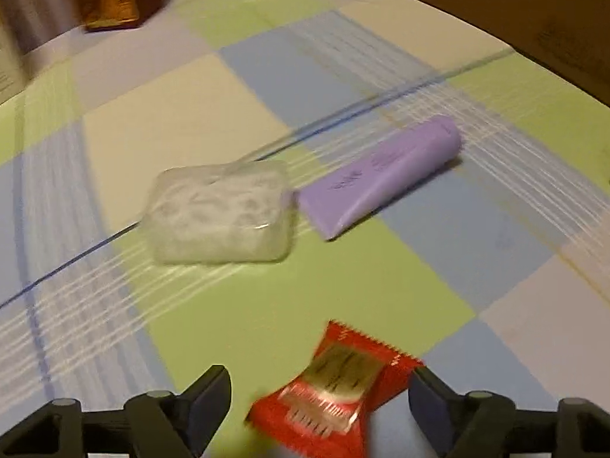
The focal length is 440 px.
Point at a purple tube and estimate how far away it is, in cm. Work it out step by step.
Location: (353, 191)
Edges: (368, 151), (396, 196)
Size in pixels = √((396 − 368)² + (196 − 151)²) = 53 px
Real size ≈ 3.3 cm
Distance = focal length × real size / size in pixels = 440 × 3.3 / 53 = 27.4 cm
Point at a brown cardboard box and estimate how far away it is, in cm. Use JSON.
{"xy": [599, 12], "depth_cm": 25.4}
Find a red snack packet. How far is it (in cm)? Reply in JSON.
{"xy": [317, 415], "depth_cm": 15.5}
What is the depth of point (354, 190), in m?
0.250
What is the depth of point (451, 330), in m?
0.208
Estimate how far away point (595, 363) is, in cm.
18.9
